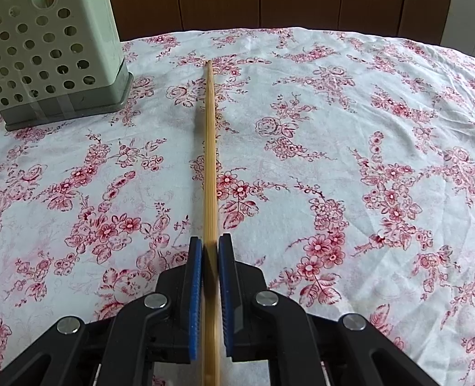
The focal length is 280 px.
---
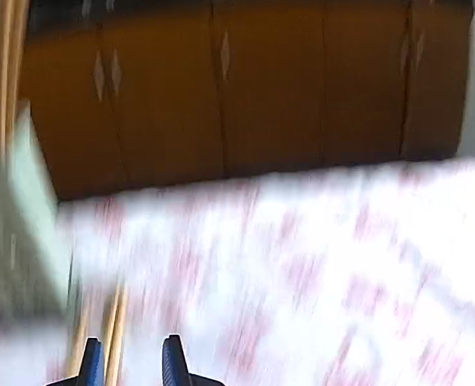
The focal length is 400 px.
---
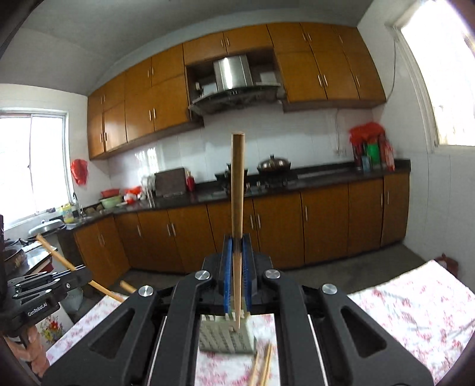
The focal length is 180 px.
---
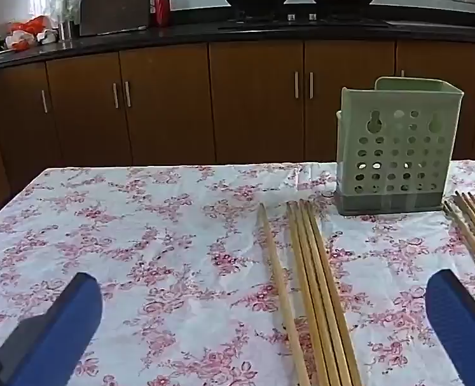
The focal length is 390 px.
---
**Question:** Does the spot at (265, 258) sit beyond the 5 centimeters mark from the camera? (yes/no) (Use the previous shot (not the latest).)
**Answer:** yes

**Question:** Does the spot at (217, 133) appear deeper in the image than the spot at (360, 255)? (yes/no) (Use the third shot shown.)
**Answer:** yes

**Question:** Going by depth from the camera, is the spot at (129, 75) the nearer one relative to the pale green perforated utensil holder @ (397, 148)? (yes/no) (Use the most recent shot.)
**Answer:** no

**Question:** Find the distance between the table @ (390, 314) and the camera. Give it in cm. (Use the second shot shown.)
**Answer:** 28.6

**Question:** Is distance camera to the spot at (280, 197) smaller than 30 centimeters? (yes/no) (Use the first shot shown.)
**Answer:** yes

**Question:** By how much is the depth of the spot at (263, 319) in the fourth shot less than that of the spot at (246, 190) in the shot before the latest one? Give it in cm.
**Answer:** 123.6

